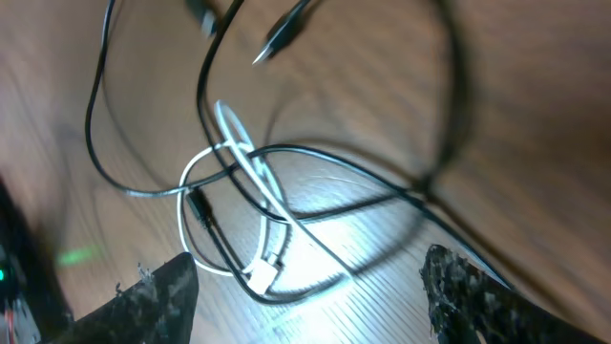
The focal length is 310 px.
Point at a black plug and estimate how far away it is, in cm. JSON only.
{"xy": [284, 30], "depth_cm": 18.9}
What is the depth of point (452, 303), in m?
0.080
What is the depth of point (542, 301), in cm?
13.5
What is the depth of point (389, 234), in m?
0.168
